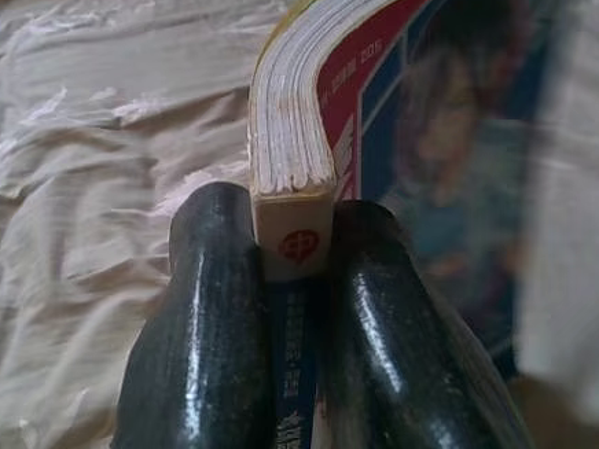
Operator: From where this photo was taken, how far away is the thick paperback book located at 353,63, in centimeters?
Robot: The thick paperback book located at 353,63 sits about 9.9 centimeters away.
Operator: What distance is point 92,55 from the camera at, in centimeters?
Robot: Estimated at 64.5 centimeters.
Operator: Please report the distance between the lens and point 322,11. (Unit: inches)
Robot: Somewhere near 3.9 inches.
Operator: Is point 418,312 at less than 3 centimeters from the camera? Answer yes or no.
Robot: no
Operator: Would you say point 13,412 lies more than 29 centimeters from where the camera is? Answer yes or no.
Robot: yes
